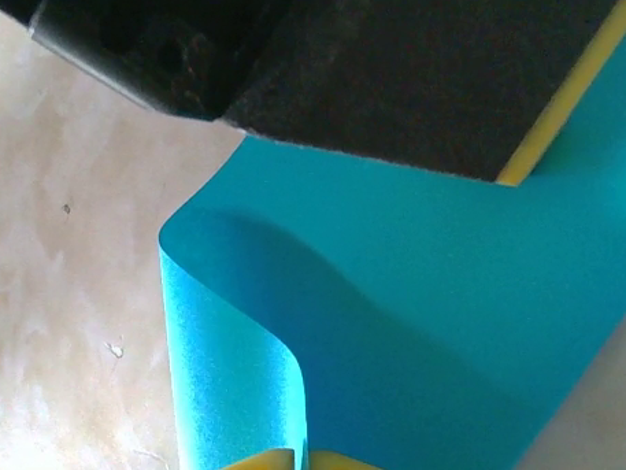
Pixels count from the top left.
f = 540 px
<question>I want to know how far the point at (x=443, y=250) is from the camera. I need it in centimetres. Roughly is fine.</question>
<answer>11 centimetres</answer>
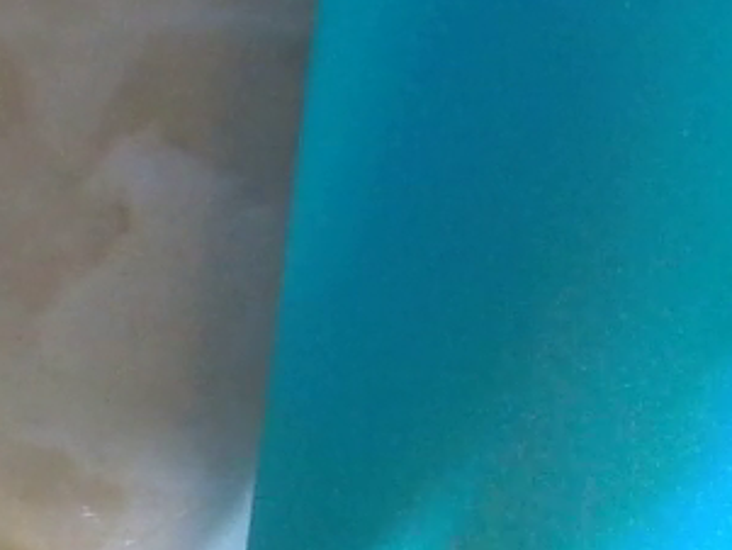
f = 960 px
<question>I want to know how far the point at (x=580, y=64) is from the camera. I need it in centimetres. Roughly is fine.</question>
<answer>8 centimetres</answer>
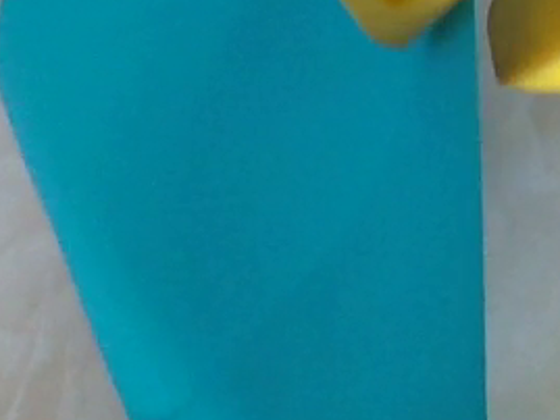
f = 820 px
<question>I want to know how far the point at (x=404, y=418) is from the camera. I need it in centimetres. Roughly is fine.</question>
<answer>9 centimetres</answer>
